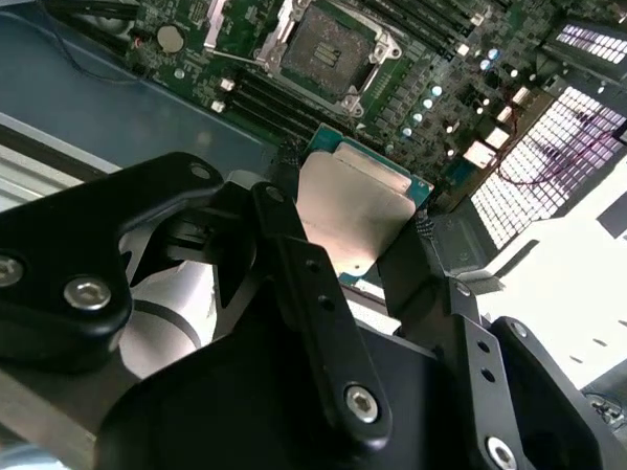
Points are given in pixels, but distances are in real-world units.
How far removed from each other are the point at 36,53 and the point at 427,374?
1.174 ft

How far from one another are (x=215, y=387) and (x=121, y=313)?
0.060ft

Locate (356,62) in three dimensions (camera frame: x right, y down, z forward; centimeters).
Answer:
(3.4, -13.9, 33.1)

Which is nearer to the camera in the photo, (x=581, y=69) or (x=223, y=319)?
(x=223, y=319)

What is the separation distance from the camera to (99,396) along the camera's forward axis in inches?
2.39

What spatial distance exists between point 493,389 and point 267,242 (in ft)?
0.18

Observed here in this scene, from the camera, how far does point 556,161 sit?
0.28 metres

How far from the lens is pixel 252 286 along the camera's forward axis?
9.3cm

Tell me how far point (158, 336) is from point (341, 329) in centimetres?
34.1

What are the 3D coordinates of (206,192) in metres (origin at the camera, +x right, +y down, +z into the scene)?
(-0.025, -0.010, 0.099)

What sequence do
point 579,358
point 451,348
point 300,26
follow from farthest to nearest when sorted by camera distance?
point 579,358 > point 300,26 > point 451,348

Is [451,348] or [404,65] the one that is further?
[404,65]

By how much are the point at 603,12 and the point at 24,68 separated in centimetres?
38.8

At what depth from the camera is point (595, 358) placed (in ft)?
1.82

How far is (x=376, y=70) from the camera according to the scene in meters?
0.33

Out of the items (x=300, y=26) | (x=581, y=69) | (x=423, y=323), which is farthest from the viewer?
(x=300, y=26)

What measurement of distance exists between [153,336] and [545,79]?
0.39 m

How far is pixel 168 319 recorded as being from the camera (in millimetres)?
389

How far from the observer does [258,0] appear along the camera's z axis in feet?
1.02

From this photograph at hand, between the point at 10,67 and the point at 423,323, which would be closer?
the point at 423,323

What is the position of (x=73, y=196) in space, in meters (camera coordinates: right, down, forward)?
(-0.046, -0.007, 0.079)

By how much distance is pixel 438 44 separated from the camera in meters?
0.32

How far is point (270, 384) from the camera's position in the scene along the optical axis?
0.222ft
